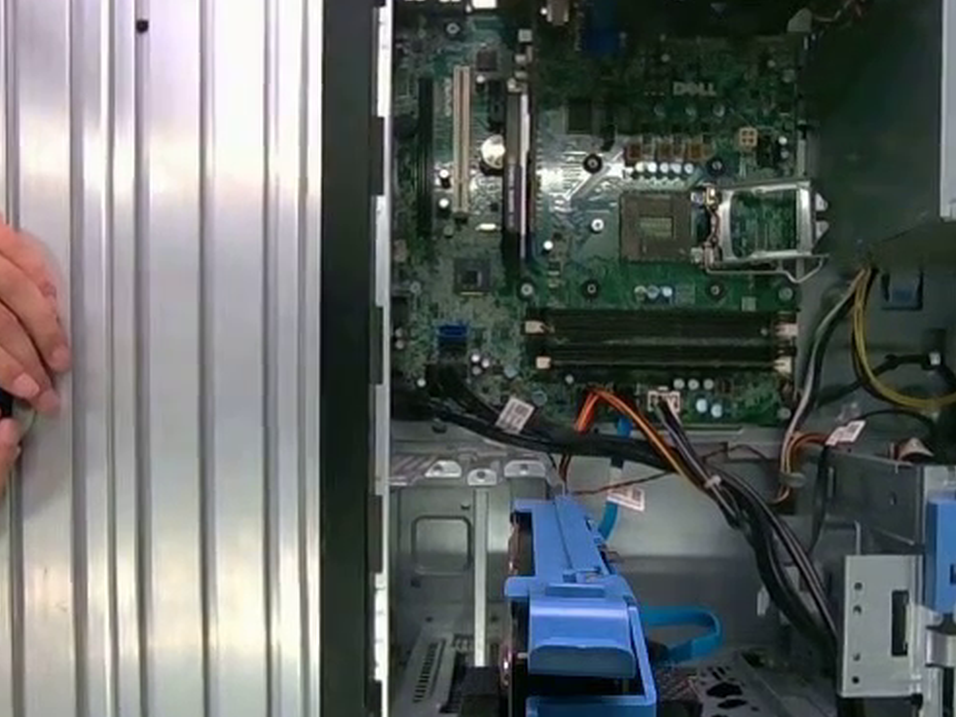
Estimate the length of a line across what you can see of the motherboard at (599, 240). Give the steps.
True size ≈ 20.7 cm
Opposite edges: (593, 382), (609, 35)
Apparent size = √((609 − 593)² + (382 − 35)²) = 347 px
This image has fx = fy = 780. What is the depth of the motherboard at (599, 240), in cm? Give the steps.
Depth = focal length × true size ÷ apparent size = 780 × 20.7 ÷ 347 = 46.5 cm
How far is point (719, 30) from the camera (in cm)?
41.7
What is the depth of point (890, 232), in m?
0.371
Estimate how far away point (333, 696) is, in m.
0.309
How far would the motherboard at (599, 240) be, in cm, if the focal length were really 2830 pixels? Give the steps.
Depth = focal length × true size ÷ apparent size = 2830 × 20.7 ÷ 347 = 168.8 cm
